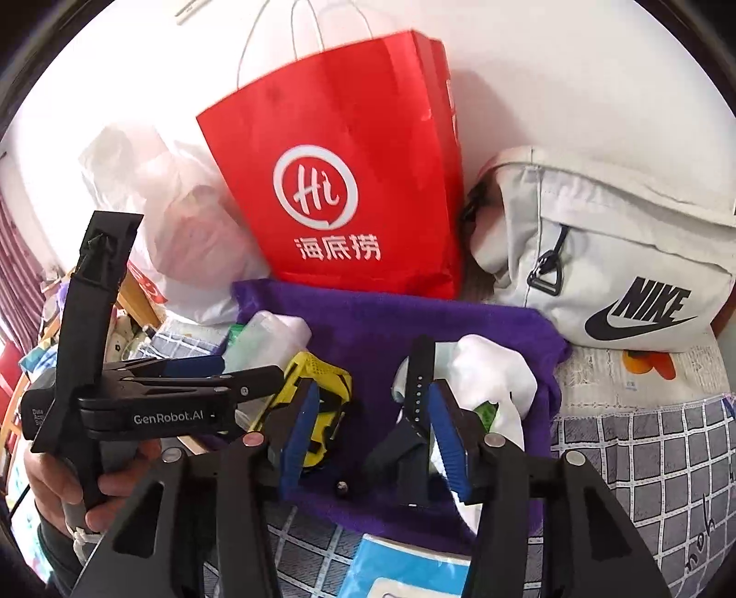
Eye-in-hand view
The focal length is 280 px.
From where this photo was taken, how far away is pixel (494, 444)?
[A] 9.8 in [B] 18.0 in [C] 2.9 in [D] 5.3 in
[C] 2.9 in
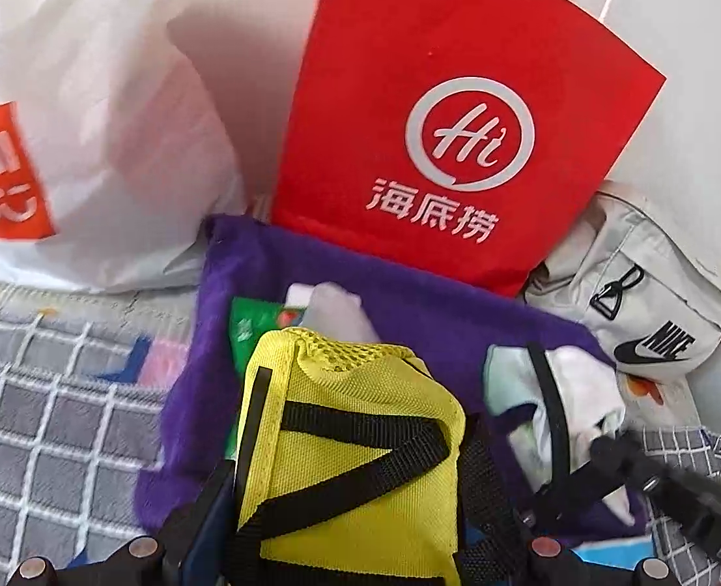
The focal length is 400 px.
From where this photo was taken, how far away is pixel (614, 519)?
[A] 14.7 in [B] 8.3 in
[B] 8.3 in
